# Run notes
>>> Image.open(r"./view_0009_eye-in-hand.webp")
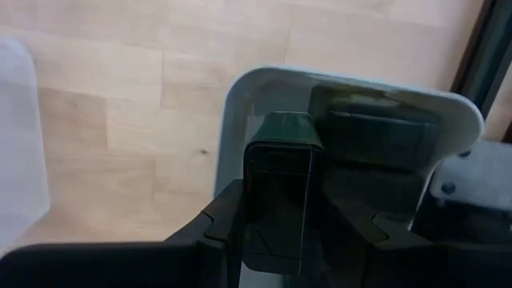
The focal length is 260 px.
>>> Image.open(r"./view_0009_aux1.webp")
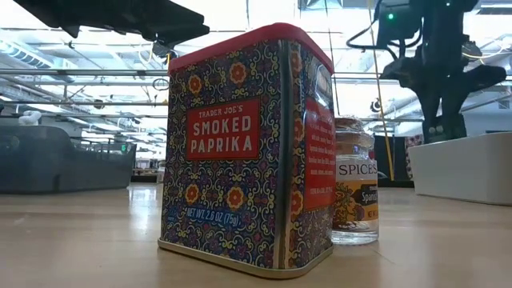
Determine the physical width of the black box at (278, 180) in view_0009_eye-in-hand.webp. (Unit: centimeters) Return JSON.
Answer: {"result_cm": 2.3}
